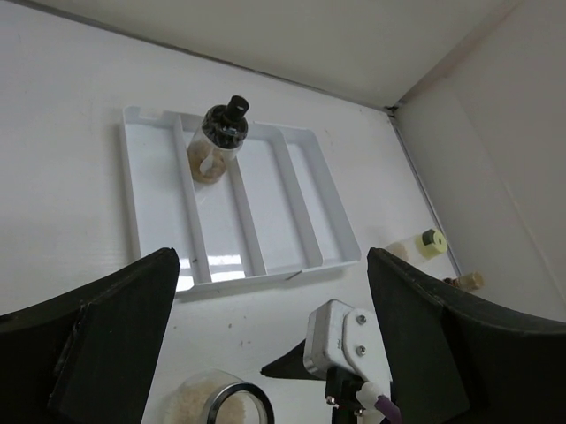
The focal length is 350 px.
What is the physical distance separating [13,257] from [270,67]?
1.926ft

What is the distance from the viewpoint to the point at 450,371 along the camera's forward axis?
7.5 centimetres

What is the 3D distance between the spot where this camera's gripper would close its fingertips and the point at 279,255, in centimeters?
38.6

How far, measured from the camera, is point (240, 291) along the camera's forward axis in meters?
0.477

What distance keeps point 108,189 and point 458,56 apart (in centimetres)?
87.8

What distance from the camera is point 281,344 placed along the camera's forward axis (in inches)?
18.64

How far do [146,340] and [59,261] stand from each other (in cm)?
32.8

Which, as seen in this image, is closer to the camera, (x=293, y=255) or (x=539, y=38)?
(x=293, y=255)

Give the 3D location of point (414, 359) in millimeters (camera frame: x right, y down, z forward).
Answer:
(36, 40, 96)

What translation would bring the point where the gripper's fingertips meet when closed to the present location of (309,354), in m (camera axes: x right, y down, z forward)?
(0.020, 0.064, 0.052)

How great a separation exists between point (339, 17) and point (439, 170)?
468 mm

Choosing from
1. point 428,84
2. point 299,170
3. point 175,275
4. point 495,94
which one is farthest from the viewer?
point 428,84

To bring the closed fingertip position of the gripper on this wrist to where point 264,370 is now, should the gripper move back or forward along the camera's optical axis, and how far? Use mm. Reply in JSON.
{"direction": "forward", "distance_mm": 182}

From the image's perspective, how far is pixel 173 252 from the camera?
0.148 m

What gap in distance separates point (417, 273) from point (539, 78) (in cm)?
86.5

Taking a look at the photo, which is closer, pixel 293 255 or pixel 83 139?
pixel 83 139

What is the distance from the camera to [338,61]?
30.53 inches

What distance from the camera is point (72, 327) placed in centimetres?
7.6

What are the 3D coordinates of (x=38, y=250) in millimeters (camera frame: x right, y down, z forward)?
(-266, 36, 369)

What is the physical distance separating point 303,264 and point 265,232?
0.079m

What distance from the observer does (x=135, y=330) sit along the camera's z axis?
0.353 feet

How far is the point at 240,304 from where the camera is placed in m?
0.468

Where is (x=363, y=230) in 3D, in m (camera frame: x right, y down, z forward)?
(0.153, 0.026, 0.675)

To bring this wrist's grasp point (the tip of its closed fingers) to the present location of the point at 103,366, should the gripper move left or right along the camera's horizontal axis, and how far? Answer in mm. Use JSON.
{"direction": "left", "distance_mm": 41}

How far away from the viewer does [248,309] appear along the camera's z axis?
0.470 metres

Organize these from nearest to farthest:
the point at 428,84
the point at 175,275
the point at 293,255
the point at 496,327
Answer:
the point at 496,327, the point at 175,275, the point at 293,255, the point at 428,84

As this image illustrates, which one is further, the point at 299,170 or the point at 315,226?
the point at 299,170
